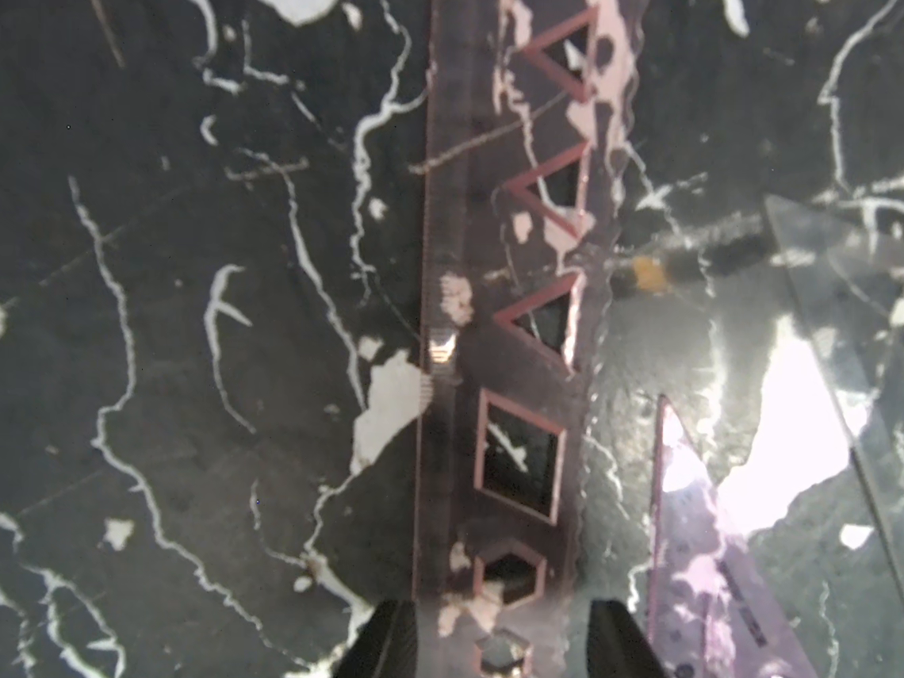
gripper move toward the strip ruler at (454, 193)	left 0.8 centimetres, up 6.8 centimetres and forward 2.1 centimetres
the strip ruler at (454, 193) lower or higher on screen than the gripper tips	higher
